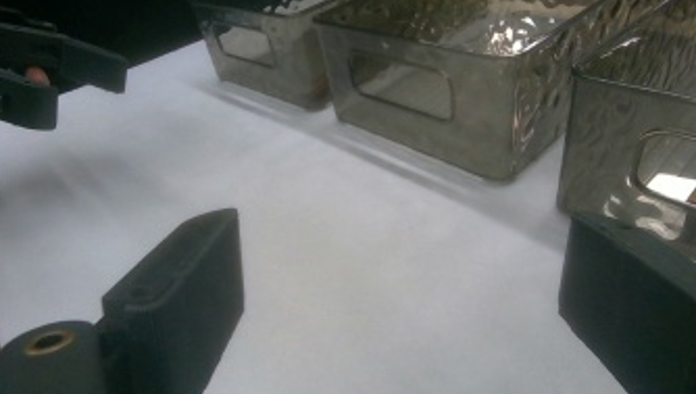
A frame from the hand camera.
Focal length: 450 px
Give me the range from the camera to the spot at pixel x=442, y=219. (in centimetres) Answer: Roughly 24.5 centimetres
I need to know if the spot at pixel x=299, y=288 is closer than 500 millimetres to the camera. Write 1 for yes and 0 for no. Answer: 1
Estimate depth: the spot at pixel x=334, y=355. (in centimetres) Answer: Roughly 19.0 centimetres
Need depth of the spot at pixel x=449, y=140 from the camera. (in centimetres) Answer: Roughly 26.5 centimetres
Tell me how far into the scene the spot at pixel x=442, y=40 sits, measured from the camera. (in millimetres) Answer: Roughly 408 millimetres
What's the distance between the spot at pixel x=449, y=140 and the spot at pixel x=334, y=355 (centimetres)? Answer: Roughly 14.1 centimetres
